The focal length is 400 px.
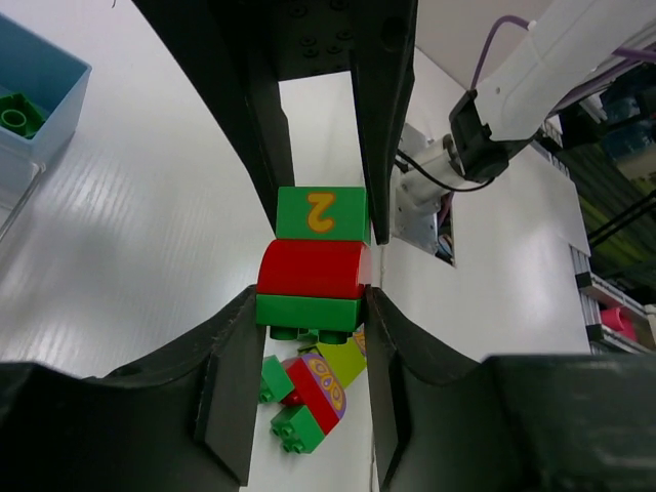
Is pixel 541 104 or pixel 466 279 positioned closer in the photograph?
pixel 541 104

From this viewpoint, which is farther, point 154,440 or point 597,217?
point 597,217

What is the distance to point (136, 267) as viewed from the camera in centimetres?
30.8

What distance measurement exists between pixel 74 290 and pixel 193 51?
22.8cm

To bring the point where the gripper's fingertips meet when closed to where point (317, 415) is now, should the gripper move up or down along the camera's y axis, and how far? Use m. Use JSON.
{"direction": "down", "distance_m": 0.119}

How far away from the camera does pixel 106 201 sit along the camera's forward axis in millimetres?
311

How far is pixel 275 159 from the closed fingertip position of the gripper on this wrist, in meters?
0.053

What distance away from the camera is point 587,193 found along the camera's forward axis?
3.437 metres

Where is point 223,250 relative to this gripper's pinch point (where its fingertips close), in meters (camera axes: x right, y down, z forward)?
(-0.089, -0.015, 0.208)

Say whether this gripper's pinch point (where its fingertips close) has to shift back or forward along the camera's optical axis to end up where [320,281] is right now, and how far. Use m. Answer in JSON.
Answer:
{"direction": "back", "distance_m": 0.024}

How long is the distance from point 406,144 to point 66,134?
0.420m

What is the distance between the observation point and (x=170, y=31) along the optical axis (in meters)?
0.115

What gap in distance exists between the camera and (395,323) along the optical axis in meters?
0.105

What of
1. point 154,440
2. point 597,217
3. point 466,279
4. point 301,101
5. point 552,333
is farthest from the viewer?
point 597,217

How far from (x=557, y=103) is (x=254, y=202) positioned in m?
0.299

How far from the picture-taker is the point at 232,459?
0.296 ft

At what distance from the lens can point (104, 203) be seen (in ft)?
1.015

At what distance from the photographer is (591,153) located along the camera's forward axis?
3.975 metres

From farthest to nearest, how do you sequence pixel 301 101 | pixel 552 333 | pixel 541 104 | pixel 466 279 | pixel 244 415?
pixel 552 333
pixel 466 279
pixel 301 101
pixel 541 104
pixel 244 415

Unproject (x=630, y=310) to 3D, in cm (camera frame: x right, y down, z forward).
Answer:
(62.0, 13.2, 82.5)

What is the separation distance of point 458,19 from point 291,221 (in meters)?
0.656

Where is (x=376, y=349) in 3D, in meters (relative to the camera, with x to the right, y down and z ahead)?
(0.010, 0.022, 0.088)

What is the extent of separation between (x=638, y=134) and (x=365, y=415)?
5665 millimetres

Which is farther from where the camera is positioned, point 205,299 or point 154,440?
point 205,299

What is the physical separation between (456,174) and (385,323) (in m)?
0.417

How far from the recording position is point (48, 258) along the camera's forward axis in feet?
0.903

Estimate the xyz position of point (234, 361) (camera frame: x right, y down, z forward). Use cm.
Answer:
(-2.3, 2.7, 9.4)
